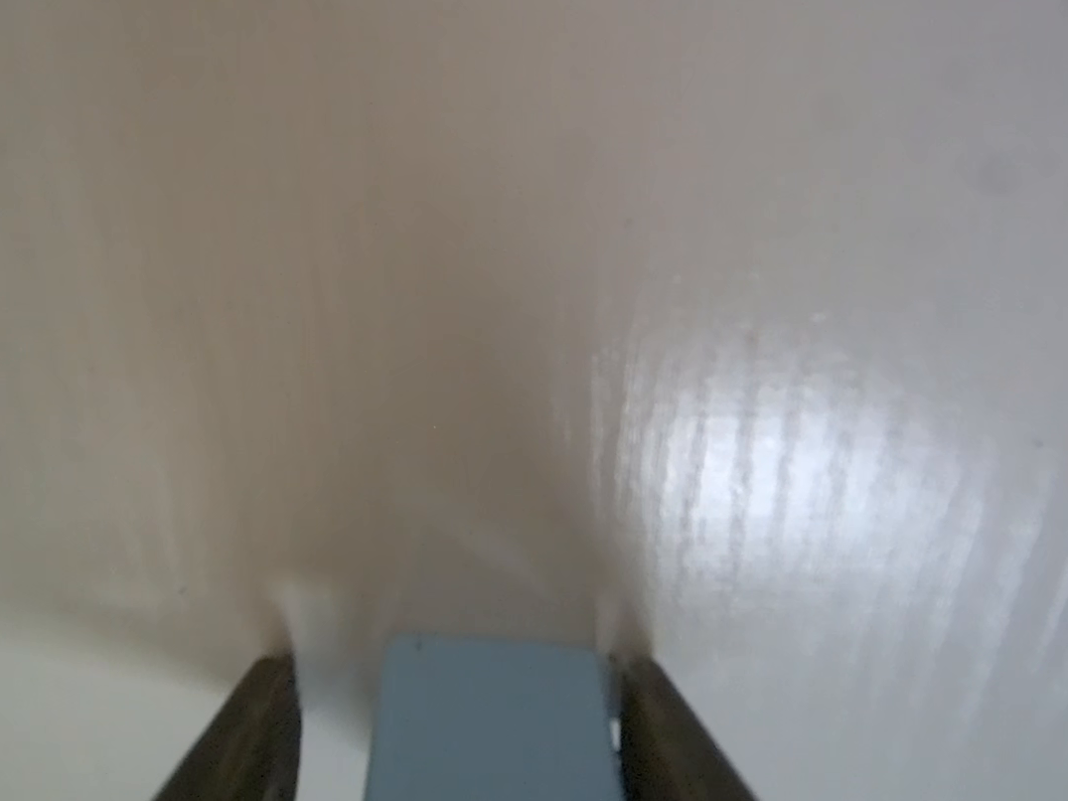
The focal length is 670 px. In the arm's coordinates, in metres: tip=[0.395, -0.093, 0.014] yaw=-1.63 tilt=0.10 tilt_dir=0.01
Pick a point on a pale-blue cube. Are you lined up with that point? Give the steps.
Pale-blue cube: pixel (497, 777)
Going straight down, the gripper lands at: (457, 684)
Gap right in the image ~ 0.004 m
Gap up in the image ~ 0.009 m, after correcting for the viewing angle (in raw pixels, the point is below the landing spot)
Image right, in the arm's axes = (cos(yaw), sin(yaw)) = (cos(-1.63), sin(-1.63)) = (-0.059, -0.998)
Image up, in the arm's axes = (-sin(yaw), cos(yaw)) = (0.998, -0.059)
Move = gap right * image right + gap up * image up = 0.004 * (-0.059, -0.998) + 0.009 * (0.998, -0.059) = (0.009, -0.005) m
Goal = tip + move = (0.395, -0.093) + (0.009, -0.005) = (0.404, -0.098) m
Distance to move = sqrt(0.009**2 + (-0.005)**2) = 0.010 m
Lined up (within 0.02 m)? 0.010 < 0.02, so yes
